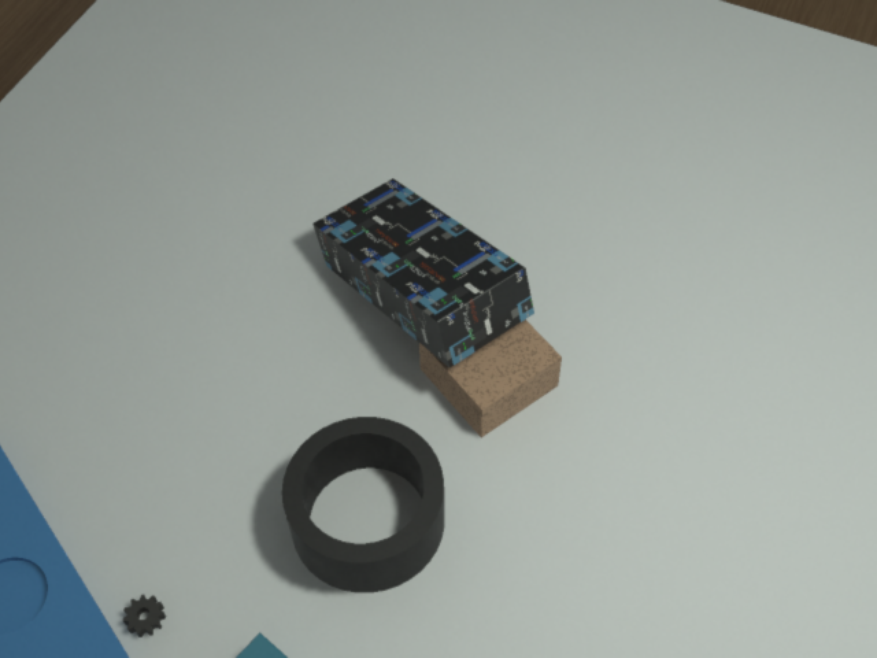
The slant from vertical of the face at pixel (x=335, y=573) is 0 degrees.
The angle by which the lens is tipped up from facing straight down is 34 degrees.
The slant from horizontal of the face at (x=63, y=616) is 0 degrees.
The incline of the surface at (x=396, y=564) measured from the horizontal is 90 degrees.
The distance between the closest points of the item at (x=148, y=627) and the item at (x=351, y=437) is 8.8 cm.
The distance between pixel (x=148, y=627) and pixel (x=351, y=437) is 16.9 cm.
